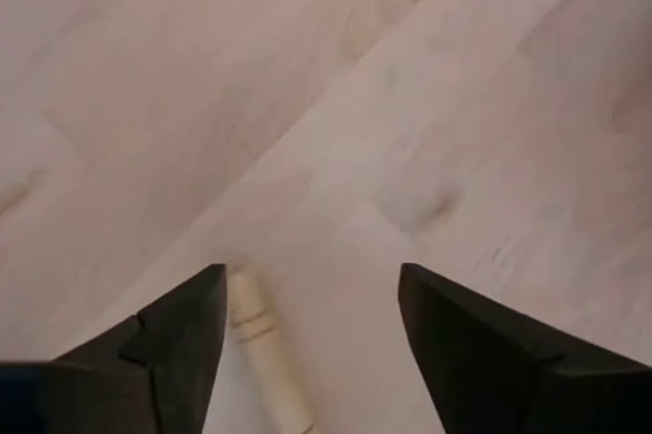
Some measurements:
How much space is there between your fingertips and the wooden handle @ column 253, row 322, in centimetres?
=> 7.7
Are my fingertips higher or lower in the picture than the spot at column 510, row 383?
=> higher
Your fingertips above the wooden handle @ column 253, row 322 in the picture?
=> yes
